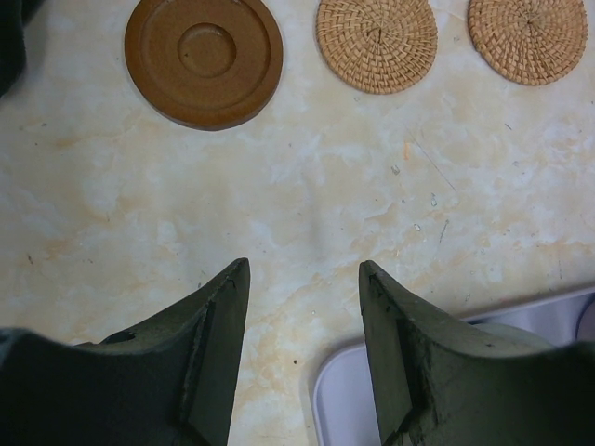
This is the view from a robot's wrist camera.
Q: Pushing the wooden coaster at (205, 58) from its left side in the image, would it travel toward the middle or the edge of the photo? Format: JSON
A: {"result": "the middle"}
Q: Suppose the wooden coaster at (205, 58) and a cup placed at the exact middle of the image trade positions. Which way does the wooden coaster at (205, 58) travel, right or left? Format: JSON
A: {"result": "right"}
